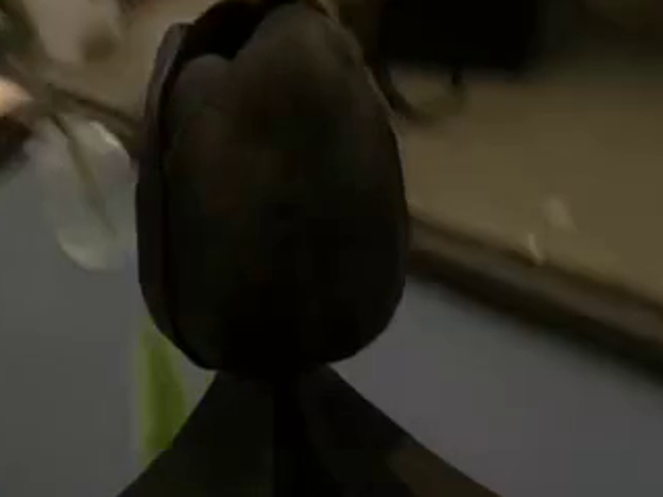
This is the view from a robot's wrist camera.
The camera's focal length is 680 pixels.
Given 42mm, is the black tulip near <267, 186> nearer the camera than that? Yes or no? No.
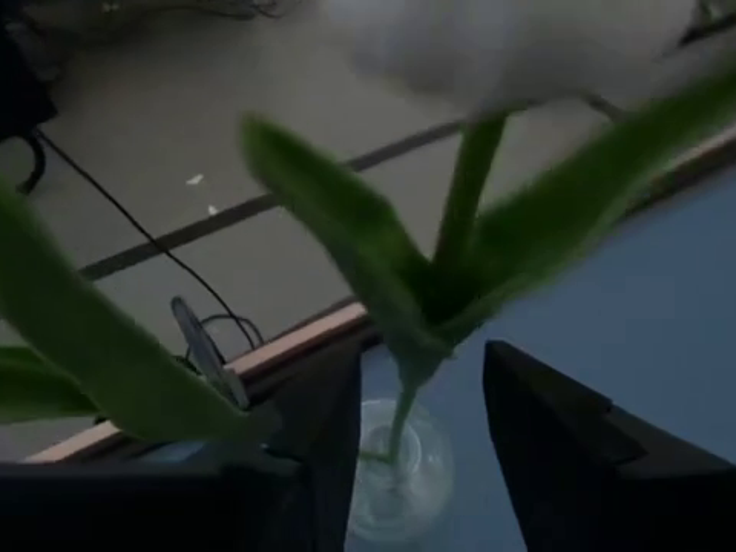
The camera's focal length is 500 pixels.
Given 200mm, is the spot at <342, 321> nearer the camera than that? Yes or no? No.
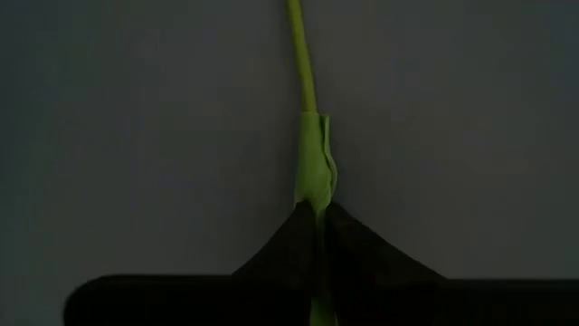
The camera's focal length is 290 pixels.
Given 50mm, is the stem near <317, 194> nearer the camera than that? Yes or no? No.
